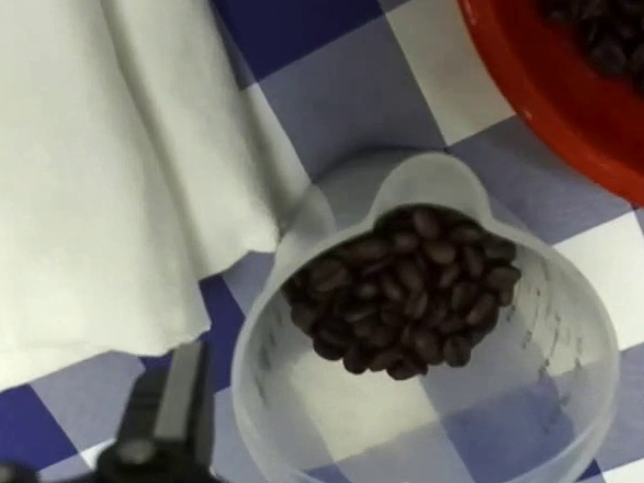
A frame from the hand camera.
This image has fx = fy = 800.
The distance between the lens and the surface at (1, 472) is 10 cm.
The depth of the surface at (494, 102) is 24 cm.
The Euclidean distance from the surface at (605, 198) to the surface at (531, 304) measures 4 cm.
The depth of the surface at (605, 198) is 24 cm.
